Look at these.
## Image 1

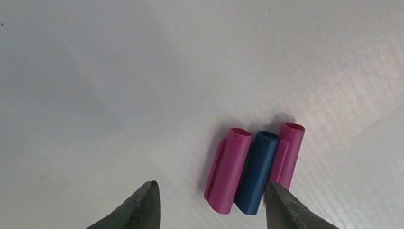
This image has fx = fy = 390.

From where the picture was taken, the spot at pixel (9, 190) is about 176mm away.
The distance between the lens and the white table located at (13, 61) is 159mm.
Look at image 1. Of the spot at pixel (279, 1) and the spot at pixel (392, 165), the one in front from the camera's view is the spot at pixel (279, 1).
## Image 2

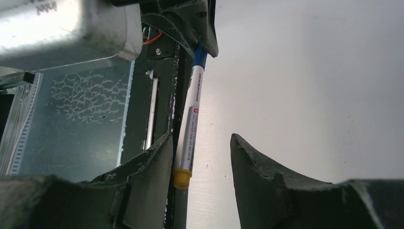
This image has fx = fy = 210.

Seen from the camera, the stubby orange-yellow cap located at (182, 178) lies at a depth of 110mm.
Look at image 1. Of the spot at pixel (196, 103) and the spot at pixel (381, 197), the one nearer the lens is the spot at pixel (196, 103).
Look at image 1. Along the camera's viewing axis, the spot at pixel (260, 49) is 173mm out.
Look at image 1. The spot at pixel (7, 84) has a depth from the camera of 161mm.
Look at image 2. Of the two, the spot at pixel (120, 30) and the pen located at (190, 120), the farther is the pen located at (190, 120).
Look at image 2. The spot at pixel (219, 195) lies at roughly 349mm from the camera.
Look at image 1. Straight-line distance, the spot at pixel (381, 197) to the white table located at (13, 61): 197mm.
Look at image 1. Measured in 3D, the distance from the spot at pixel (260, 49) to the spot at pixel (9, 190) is 129mm.
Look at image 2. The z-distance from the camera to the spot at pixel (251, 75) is 382mm.
